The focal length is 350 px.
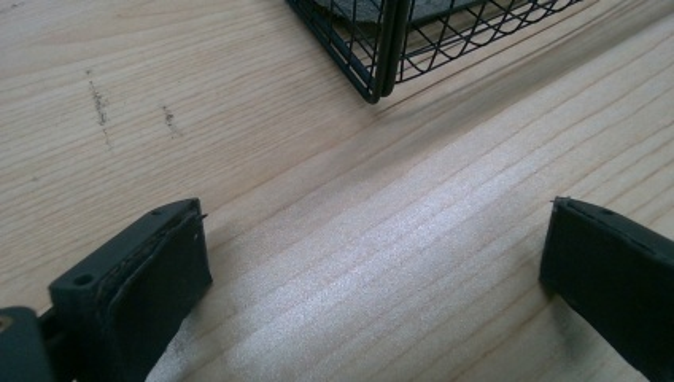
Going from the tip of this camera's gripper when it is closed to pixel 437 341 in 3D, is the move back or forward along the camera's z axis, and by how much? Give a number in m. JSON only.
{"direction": "back", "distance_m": 0.025}

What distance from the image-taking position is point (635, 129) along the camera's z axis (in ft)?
0.387

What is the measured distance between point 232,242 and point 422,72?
0.292 feet

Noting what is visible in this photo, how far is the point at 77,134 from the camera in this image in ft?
0.389

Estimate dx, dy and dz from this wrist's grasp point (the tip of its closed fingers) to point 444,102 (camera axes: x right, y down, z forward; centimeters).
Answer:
(2.9, -3.9, 1.0)

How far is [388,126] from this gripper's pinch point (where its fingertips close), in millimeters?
31

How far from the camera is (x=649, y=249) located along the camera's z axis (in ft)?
0.201

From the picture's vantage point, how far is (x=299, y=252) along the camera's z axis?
0.326 feet

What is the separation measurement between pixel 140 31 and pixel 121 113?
4.3 centimetres

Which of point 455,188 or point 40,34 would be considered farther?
point 40,34

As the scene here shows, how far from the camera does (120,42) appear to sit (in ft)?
0.455

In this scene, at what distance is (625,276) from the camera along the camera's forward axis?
2.57 inches

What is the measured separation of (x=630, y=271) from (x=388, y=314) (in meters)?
0.053

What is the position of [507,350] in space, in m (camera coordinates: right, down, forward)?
(0.044, 0.041, 0.087)

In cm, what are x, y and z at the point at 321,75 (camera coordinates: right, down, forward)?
(-0.6, -4.3, 13.0)

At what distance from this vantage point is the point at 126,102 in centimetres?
12.5

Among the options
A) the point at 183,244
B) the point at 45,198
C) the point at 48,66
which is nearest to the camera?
the point at 183,244

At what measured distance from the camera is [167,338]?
0.070 m

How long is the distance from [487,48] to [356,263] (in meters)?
0.101

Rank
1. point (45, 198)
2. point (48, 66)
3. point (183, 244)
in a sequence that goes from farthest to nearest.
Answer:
1. point (48, 66)
2. point (45, 198)
3. point (183, 244)

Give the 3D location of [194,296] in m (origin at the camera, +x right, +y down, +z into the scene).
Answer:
(-0.033, 0.025, 0.080)

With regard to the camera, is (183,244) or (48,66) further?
(48,66)

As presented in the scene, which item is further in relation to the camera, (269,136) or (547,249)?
(269,136)

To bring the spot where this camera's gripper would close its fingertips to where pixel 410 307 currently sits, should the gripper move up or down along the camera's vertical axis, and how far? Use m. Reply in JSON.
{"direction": "down", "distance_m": 0.024}

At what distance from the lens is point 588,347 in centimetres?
8.8

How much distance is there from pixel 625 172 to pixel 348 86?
9.6 centimetres

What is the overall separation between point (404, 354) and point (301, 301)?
0.030 metres
